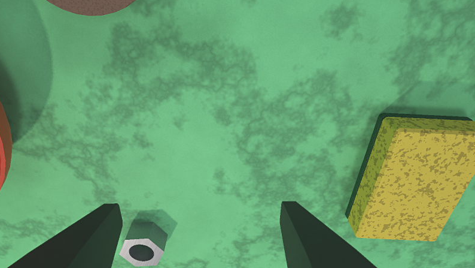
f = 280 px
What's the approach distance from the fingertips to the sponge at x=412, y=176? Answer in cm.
8.1cm.
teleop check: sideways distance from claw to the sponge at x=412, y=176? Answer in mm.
154mm to the right.
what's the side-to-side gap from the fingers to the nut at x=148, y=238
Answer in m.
0.059m to the left.
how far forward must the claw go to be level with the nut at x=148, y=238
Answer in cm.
9.5cm.
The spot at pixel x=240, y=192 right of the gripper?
Yes.
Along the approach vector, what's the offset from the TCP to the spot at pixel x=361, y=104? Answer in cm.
10.9cm.
